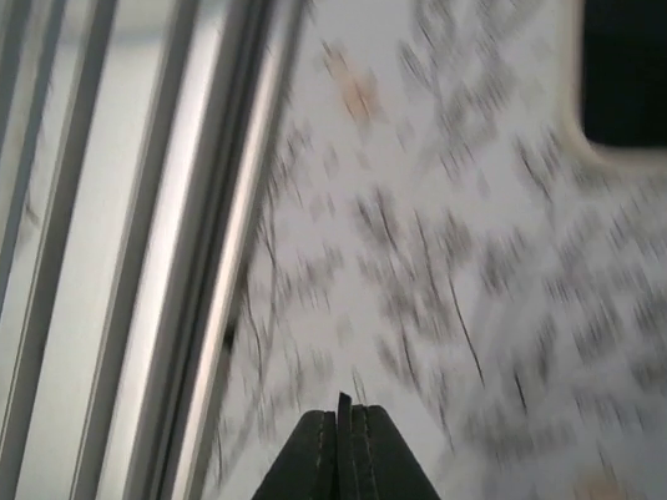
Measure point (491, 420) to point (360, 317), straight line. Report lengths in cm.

Roughly 4.7cm

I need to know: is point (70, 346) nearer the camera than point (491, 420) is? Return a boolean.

False

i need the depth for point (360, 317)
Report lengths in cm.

Roughly 15.9cm

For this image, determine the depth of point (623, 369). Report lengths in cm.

Roughly 14.4cm

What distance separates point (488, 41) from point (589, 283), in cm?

Roughly 7.4cm

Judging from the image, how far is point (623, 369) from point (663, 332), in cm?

Roughly 1.4cm

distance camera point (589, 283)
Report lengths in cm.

Roughly 14.6cm

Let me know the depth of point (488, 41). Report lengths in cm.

Roughly 15.3cm

